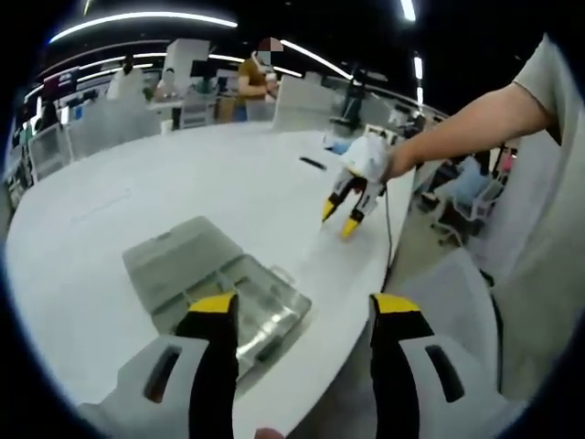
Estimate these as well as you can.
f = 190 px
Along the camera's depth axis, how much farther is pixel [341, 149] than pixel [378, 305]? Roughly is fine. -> Around 0.93 metres deeper.
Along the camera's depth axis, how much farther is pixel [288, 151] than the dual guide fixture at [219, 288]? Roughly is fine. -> Around 0.61 metres deeper.
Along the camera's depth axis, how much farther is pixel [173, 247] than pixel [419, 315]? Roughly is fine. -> Around 0.18 metres deeper.
